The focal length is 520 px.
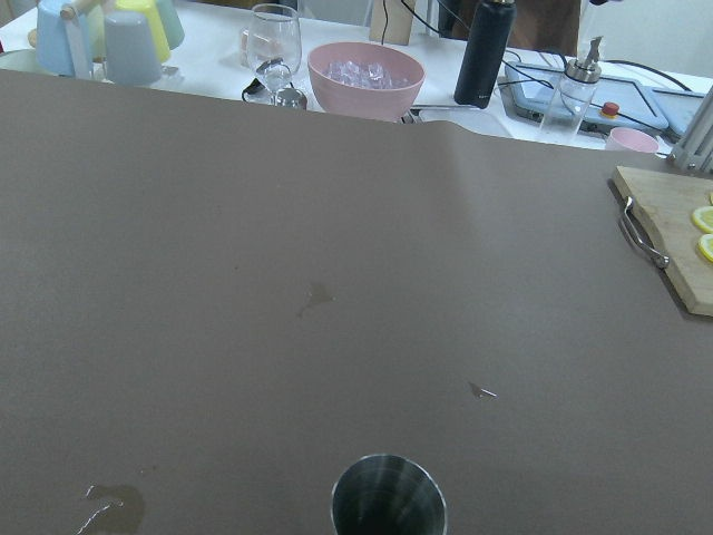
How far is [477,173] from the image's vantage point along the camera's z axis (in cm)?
63.0

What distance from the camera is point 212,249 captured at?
474 millimetres

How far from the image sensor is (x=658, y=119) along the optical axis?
1000 millimetres

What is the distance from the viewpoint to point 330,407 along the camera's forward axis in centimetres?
36.8

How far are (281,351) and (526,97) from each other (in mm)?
833

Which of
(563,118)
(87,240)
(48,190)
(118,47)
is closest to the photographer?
(87,240)

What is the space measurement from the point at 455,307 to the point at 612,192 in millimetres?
316

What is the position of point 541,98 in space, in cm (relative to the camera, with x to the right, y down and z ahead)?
(36.3, -33.8, 101.7)

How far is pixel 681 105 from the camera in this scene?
1079 mm

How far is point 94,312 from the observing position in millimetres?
404

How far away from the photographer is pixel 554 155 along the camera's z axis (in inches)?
27.06

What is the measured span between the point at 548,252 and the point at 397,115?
405 mm

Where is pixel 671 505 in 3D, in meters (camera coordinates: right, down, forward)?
(0.211, 0.158, 0.346)

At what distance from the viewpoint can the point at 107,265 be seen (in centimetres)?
44.2

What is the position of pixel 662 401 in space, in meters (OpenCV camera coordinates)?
(0.242, 0.104, 0.410)

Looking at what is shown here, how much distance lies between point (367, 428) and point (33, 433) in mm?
215

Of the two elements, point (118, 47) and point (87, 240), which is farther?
point (118, 47)

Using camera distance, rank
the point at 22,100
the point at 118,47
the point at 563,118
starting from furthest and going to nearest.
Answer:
the point at 563,118 → the point at 118,47 → the point at 22,100

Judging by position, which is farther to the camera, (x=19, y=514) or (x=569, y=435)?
(x=569, y=435)

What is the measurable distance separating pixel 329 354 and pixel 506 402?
0.139 meters

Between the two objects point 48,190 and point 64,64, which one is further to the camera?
point 64,64

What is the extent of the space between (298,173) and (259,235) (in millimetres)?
118

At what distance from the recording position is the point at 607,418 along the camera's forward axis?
0.392 m
